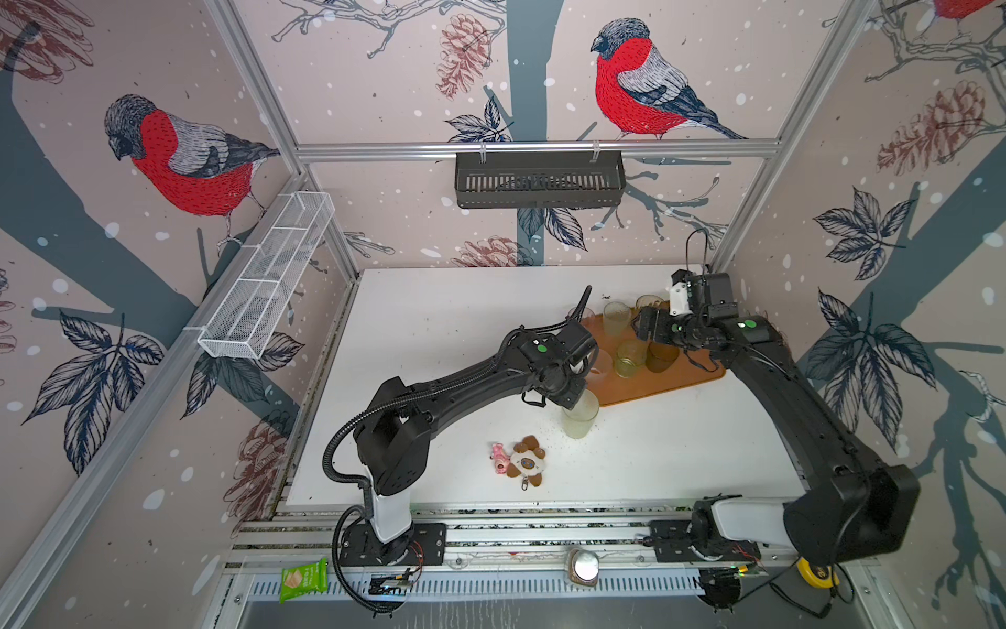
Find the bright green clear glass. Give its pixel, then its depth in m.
(630, 358), 0.999 m
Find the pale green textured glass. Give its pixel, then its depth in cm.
(616, 315), 105.8 cm
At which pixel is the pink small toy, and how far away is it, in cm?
(501, 459), 81.4 cm
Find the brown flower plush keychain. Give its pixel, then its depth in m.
(527, 457), 0.822 m
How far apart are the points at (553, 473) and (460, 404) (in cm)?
44.5
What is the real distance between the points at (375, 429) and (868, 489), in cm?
54.2
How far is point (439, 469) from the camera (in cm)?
87.1
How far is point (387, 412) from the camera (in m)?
0.47
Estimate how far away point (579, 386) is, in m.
0.73
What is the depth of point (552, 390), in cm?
68.6
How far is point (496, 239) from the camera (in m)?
1.19
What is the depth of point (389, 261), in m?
1.23
